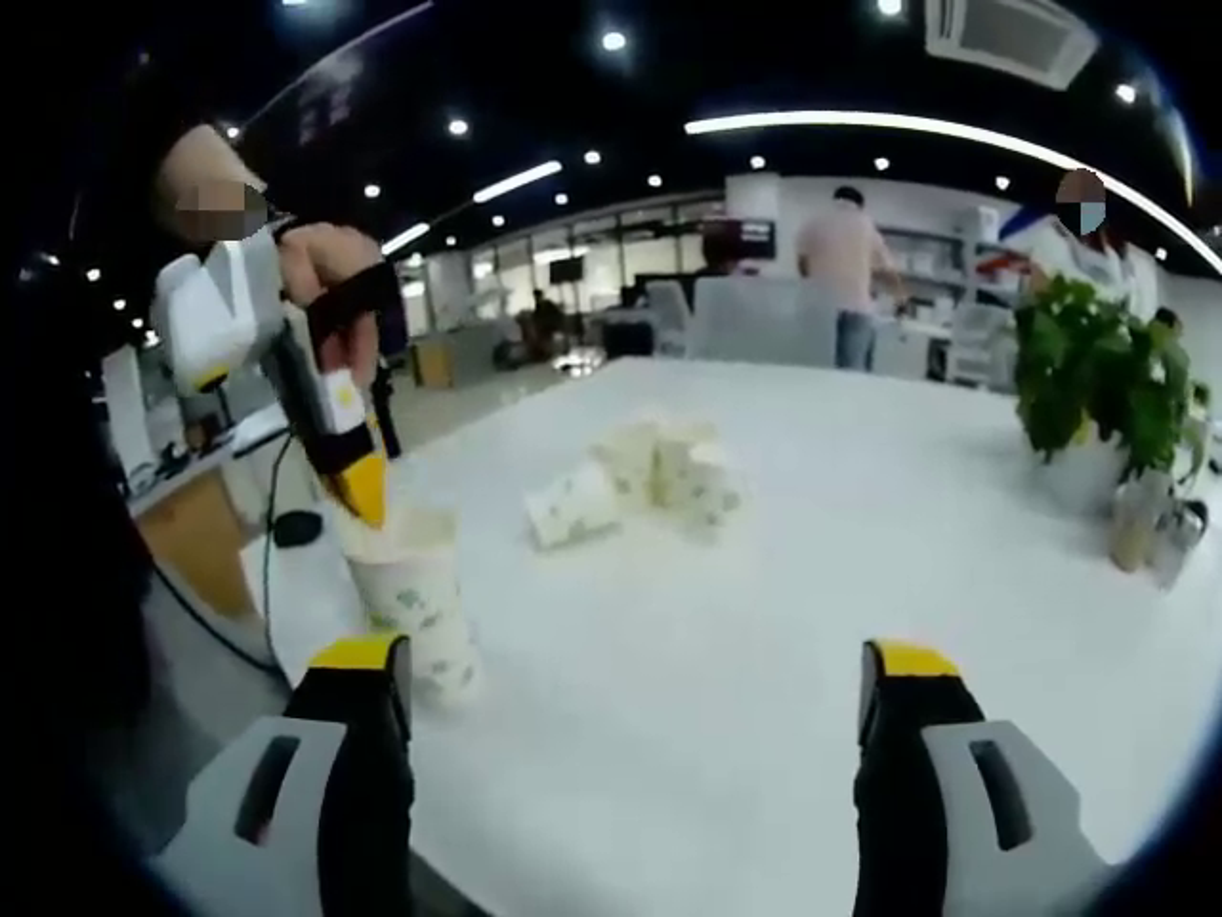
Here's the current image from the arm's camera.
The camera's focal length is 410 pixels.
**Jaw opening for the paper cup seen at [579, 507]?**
around 2.4 inches

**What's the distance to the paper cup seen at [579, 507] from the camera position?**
around 14.7 inches

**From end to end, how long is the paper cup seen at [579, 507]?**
around 3.3 inches

